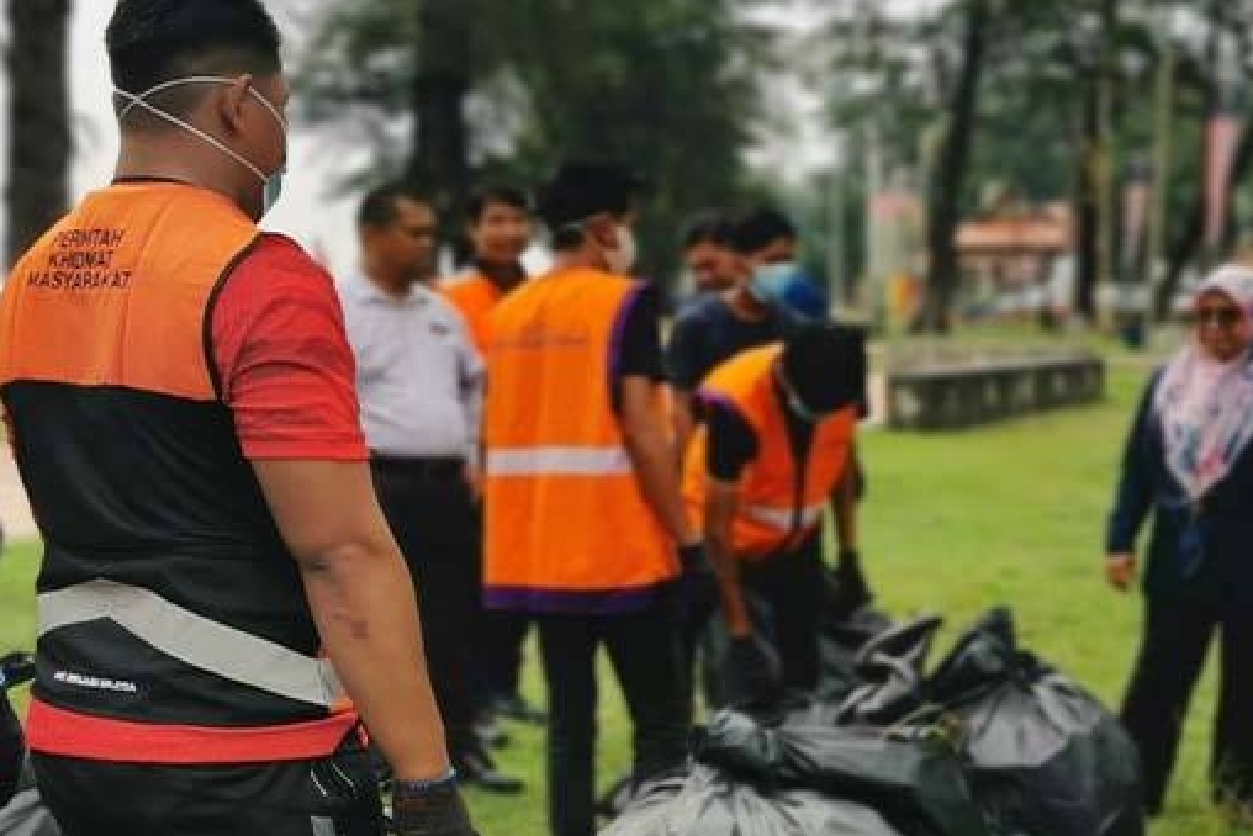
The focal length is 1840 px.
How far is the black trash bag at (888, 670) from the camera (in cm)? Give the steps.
Edges: (898, 621), (877, 727)
Real size ≈ 24.2 cm
Size in pixels = sqrt((898 - 877)^2 + (727 - 621)^2) = 108 px
Distance from the camera = focal length * real size / size in pixels = 1840 * 24.2 / 108 = 412.3 cm
